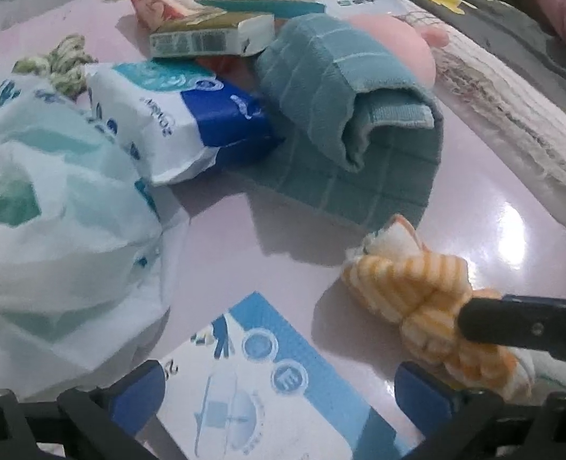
The blue mask box near <271, 402> and the surface at <31, 435>: which is further from the camera?

the blue mask box near <271, 402>

What is the depth value of the surface at <126, 389>?

10 centimetres

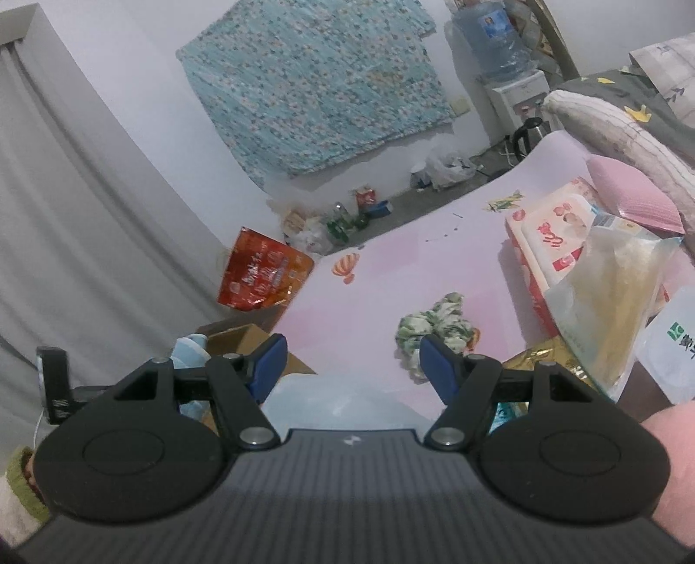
The surface at <216, 139> and the tissue pack near <552, 243>: which is further from the camera?

the surface at <216, 139>

What is the depth value of the surface at <321, 12>?

126 centimetres

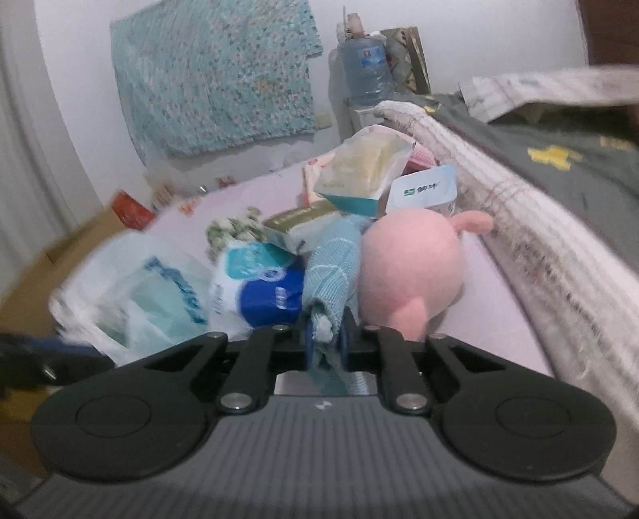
The surface at <372, 30> and the teal checked towel near <331, 271>: which is further from the camera?

the surface at <372, 30>

What is the depth value of the pink plush toy near <411, 271>?

16 centimetres

